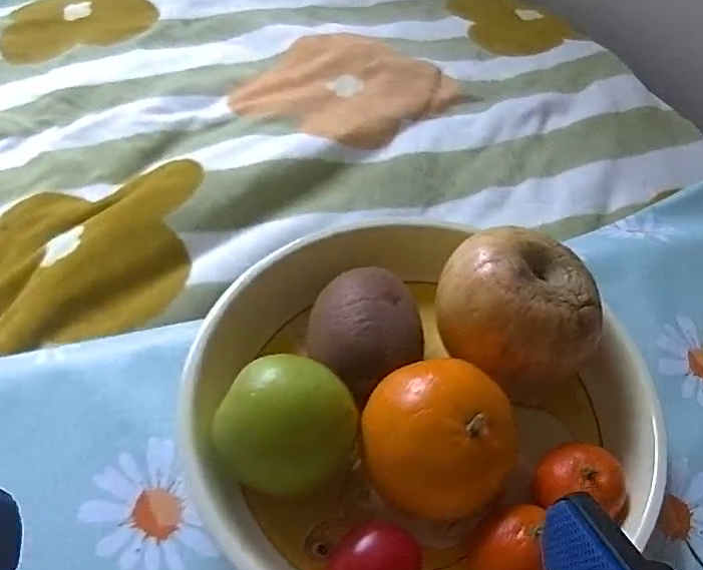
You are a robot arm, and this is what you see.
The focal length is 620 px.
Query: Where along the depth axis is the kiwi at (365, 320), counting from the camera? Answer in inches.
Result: That's 9.8in.
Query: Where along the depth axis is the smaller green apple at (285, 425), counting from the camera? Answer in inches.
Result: That's 8.1in.
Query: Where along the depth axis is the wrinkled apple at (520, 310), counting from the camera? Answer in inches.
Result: That's 9.0in.
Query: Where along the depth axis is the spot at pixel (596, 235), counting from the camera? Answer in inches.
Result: That's 15.3in.
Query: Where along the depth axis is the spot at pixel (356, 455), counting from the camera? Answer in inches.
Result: That's 8.8in.
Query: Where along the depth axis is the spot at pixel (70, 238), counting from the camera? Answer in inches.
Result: That's 21.5in.
